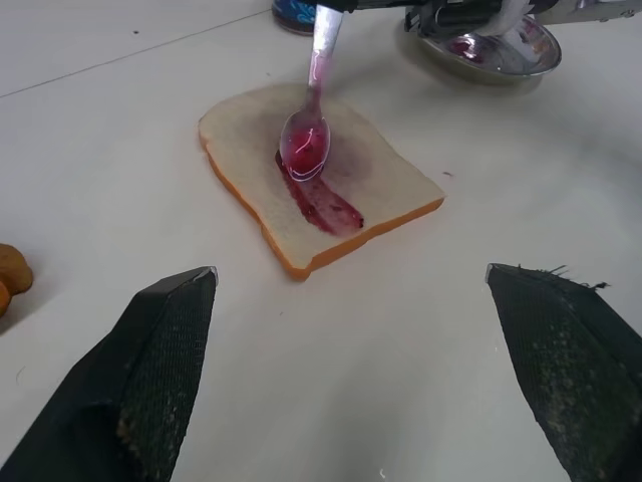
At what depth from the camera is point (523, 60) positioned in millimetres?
351

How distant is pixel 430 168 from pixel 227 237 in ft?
0.47

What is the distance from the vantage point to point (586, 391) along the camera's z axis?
0.07 m

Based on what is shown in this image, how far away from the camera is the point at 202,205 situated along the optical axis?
215 mm

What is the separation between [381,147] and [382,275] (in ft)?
0.30

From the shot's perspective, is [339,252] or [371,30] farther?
[371,30]

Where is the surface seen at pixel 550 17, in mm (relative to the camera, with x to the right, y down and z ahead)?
(139, -137, 236)

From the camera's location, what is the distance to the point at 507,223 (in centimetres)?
24.1

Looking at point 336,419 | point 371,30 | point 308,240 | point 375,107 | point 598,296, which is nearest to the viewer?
point 598,296

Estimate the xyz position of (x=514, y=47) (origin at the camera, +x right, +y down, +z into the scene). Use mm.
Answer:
(180, -182, 362)

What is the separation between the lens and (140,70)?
274 millimetres

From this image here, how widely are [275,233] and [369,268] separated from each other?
0.171 ft

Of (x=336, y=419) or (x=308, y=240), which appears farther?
(x=308, y=240)

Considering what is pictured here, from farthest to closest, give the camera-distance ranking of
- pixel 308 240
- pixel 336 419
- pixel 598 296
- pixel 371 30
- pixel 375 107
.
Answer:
pixel 371 30 > pixel 375 107 > pixel 308 240 > pixel 336 419 > pixel 598 296

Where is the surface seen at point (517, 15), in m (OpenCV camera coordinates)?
(0.102, -0.118, 0.202)

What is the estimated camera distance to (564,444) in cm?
7.2

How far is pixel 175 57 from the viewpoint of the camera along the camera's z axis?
289mm

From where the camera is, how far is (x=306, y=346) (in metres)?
0.18

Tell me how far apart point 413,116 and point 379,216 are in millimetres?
114

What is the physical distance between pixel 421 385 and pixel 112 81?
267mm

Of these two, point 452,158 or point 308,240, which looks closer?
point 308,240

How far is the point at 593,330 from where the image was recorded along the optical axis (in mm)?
65

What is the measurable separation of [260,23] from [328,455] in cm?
33.3
